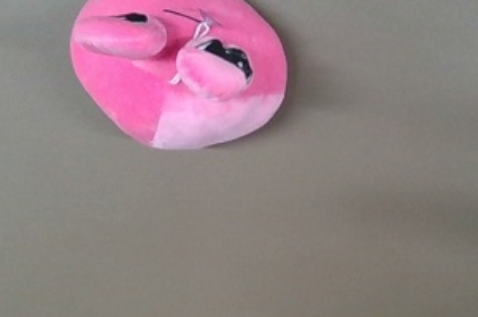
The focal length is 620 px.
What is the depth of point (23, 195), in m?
0.646
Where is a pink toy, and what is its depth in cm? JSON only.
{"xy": [175, 56], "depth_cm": 45.8}
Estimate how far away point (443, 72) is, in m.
0.589
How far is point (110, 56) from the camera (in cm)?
47.2
